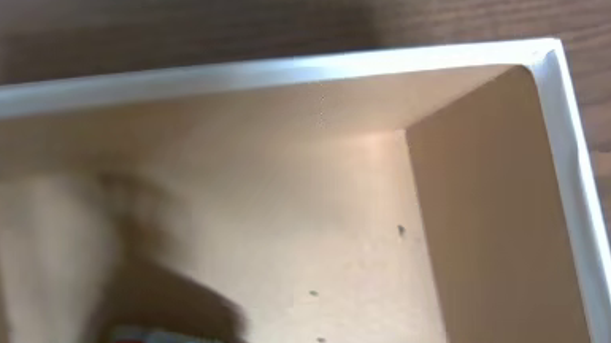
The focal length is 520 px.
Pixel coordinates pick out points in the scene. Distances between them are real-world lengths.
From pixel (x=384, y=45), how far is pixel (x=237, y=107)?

13.1cm

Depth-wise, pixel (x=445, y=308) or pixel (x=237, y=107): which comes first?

pixel (x=237, y=107)

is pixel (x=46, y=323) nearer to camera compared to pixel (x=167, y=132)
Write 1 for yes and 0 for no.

0

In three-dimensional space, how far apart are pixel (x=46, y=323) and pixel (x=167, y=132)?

9.6cm

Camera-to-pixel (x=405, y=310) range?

23.4cm

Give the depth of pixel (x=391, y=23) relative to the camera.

26.0cm

